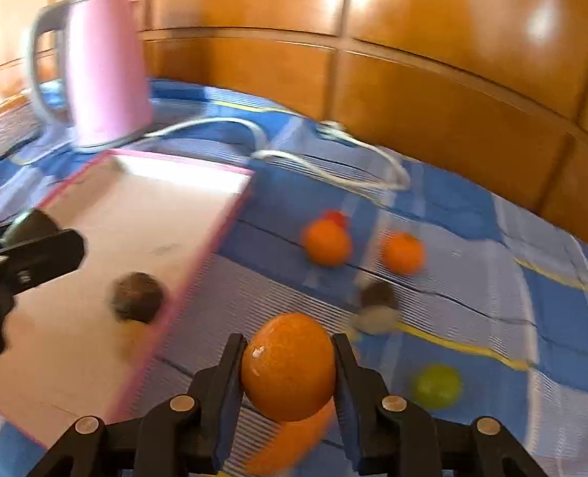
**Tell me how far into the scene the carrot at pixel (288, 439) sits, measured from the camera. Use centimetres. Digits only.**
14.4

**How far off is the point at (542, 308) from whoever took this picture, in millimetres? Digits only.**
256

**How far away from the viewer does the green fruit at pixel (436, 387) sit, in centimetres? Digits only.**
16.6

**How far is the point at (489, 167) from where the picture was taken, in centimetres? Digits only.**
42.2

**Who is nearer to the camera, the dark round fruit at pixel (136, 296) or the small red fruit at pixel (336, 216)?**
dark round fruit

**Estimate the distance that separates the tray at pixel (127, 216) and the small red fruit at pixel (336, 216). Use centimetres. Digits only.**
19.9

